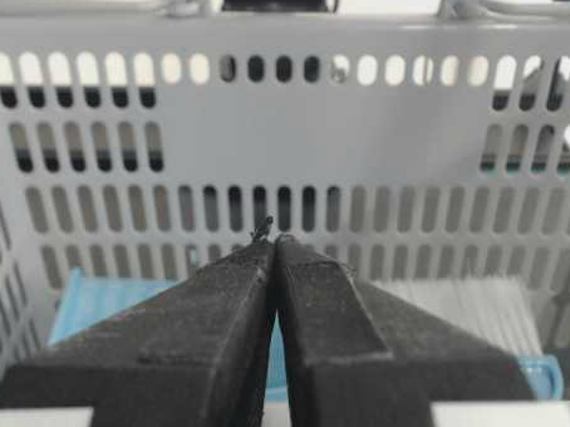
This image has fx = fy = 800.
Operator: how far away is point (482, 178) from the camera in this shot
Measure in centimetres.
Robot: Approx. 48.2 cm
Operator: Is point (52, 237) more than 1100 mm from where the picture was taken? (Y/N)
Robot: N
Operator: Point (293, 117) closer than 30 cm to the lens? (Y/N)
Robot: N
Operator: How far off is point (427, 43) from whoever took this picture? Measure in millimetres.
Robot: Approx. 422 mm
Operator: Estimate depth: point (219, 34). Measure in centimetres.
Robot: Approx. 41.3 cm
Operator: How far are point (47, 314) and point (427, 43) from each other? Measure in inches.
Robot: Approx. 11.7 in
